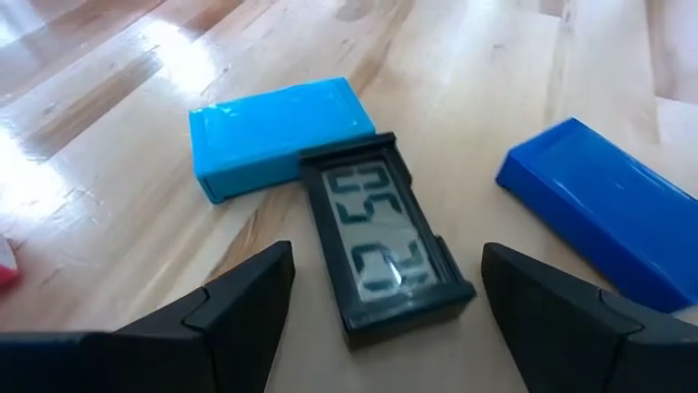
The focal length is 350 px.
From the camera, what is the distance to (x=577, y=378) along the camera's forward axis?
0.07 m

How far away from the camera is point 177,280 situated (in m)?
0.10

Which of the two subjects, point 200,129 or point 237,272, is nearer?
point 237,272

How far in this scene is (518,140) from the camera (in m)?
0.14

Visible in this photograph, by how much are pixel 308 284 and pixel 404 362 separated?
0.03 m

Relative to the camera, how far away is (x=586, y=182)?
10.7 centimetres

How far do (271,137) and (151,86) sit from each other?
2.95 inches

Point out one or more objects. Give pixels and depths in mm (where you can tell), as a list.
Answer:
- teal block [277, 133]: 121 mm
- dark blue block [616, 207]: 102 mm
- small black clock [381, 237]

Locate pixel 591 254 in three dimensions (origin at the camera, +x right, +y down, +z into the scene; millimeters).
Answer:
(72, 16, 105)

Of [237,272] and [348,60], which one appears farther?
[348,60]

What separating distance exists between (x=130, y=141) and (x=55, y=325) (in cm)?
6.8

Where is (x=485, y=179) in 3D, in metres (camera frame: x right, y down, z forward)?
(0.047, -0.007, 0.123)

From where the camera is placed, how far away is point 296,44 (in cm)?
17.4

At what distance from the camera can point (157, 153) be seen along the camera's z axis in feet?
0.43

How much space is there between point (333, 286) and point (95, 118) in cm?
12.3

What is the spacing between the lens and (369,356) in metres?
0.09

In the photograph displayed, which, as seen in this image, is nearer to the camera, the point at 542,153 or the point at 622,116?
the point at 542,153

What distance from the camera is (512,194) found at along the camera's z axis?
4.78 inches
